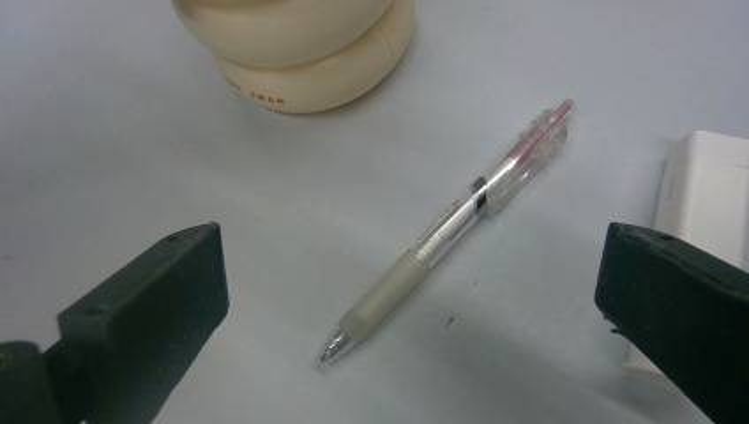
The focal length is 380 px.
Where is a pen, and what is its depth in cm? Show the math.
Position in the image: (500, 182)
Endpoints: (322, 363), (568, 114)
Span in pixels = sqrt((568 - 322)^2 + (363 - 114)^2) = 350 px
Actual span: about 14.7 cm
Distance from the camera = focal length * actual span / span in pixels = 380 * 14.7 / 350 = 16.0 cm
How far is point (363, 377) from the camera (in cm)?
14.4
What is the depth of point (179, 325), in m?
0.07
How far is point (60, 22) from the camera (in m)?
0.26
